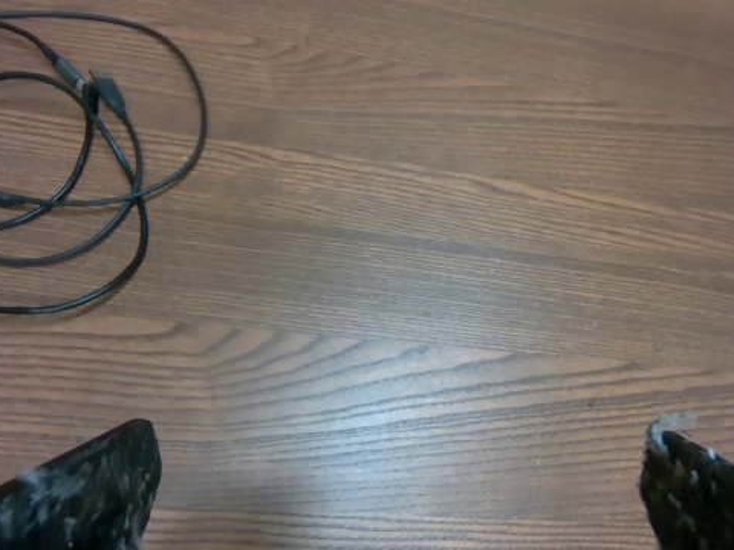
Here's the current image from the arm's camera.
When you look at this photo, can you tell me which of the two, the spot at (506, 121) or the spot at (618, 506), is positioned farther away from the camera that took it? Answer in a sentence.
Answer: The spot at (506, 121) is the more distant one.
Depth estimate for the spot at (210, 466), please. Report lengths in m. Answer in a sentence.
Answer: That's 0.332m.
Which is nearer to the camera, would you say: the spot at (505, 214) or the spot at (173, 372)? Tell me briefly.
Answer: The spot at (173, 372), it seems.
